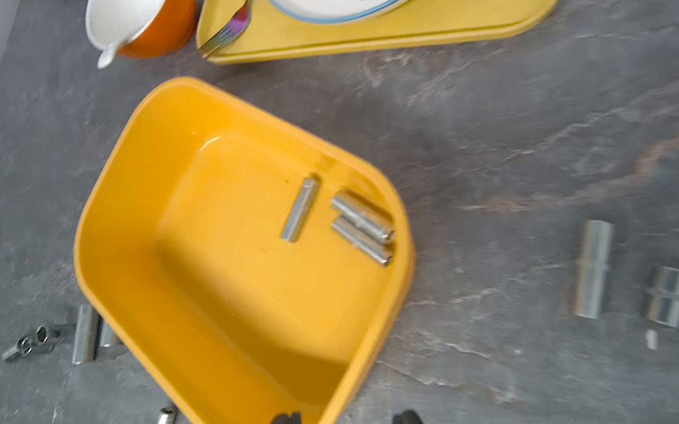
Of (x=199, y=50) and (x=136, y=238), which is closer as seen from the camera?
(x=136, y=238)

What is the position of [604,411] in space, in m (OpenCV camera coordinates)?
(0.134, 0.094, 0.191)

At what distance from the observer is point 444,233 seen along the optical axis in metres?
0.24

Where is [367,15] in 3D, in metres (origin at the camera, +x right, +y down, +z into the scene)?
(0.020, -0.131, 0.275)

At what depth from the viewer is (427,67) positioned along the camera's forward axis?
274 millimetres

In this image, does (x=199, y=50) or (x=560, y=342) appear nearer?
(x=560, y=342)

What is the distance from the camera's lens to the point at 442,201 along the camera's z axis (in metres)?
0.25

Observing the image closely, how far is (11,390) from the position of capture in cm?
39.2

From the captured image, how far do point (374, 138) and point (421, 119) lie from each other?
3.6 centimetres

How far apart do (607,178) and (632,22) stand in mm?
91

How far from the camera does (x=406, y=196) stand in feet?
0.85

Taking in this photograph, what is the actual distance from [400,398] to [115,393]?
253 mm

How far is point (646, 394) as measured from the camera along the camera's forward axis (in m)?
0.19

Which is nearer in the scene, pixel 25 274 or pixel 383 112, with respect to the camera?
pixel 383 112

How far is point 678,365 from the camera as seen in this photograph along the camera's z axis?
0.601 ft

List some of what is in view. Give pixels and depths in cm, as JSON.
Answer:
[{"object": "single socket", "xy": [300, 210], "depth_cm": 27.7}]

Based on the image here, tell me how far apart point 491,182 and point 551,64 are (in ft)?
0.26

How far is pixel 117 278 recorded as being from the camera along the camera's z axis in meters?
0.30
